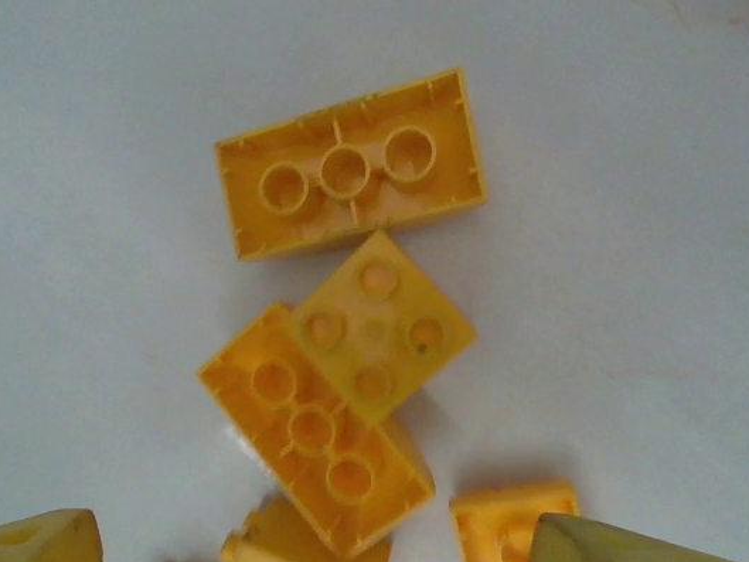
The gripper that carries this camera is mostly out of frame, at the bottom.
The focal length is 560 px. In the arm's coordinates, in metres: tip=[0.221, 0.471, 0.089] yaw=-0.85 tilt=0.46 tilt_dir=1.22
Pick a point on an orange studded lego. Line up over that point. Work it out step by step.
Orange studded lego: at (357, 477)
Spot straight below the gripper: (361, 458)
Gap right in the picture ≈ -0.001 m
Gap up in the picture ≈ -0.006 m
Picture right, in the arm's axes = (cos(yaw), sin(yaw)) = (cos(-0.85), sin(-0.85)) = (0.660, -0.751)
Picture up, in the arm's axes = (-sin(yaw), cos(yaw)) = (0.751, 0.660)
Move = gap right × picture right + gap up × picture up = -0.001 × (0.660, -0.751) + (-0.006) × (0.751, 0.660) = (-0.005, -0.003) m
Target = tip + move = (0.221, 0.471) + (-0.005, -0.003) = (0.216, 0.468) m
Length of the move = √((-0.005)² + (-0.003)²) = 0.006 m
Lined up before the move (within 0.02 m)? 0.006 < 0.02, so yes
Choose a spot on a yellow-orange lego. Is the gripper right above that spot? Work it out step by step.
Yellow-orange lego: at (337, 173)
Spot straight below the gripper: (361, 458)
Gap right in the picture ≈ -0.006 m
Gap up in the picture ≈ 0.072 m
Picture right, in the arm's axes = (cos(yaw), sin(yaw)) = (cos(-0.85), sin(-0.85)) = (0.660, -0.751)
Picture up, in the arm's axes = (-sin(yaw), cos(yaw)) = (0.751, 0.660)
Move = gap right × picture right + gap up × picture up = -0.006 × (0.660, -0.751) + 0.072 × (0.751, 0.660) = (0.050, 0.052) m
Target = tip + move = (0.221, 0.471) + (0.050, 0.052) = (0.271, 0.523) m
Length of the move = √(0.050² + 0.052²) = 0.072 m
Lined up (within 0.02 m)? 0.072 ≥ 0.02, so no
